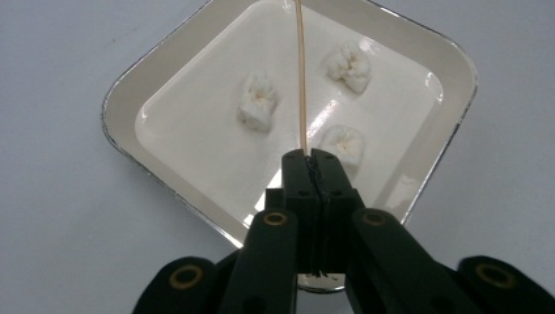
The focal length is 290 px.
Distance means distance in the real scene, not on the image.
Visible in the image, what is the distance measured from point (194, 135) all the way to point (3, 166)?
0.100 meters

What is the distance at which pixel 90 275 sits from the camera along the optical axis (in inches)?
4.94

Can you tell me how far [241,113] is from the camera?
0.465 ft

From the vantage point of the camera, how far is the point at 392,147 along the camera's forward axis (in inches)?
5.75

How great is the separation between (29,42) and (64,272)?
0.492 feet

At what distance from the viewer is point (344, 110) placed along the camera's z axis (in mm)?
155

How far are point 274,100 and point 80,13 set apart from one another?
0.152m

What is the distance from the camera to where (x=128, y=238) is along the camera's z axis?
132 millimetres

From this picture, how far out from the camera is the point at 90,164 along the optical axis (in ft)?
0.481

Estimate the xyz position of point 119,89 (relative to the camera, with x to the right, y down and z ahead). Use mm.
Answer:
(-80, -34, 143)

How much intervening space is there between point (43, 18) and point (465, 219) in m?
0.279

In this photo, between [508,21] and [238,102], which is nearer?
[238,102]

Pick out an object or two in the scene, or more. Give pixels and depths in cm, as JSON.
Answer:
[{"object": "thin wooden skewer", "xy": [301, 72], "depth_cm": 16.6}, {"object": "shallow white tray", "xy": [420, 54], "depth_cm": 16.4}]

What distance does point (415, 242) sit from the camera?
0.062 meters

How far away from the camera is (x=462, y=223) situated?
13.3cm

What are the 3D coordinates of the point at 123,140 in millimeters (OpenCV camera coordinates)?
(-75, -8, 137)

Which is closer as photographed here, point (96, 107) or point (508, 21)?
point (96, 107)
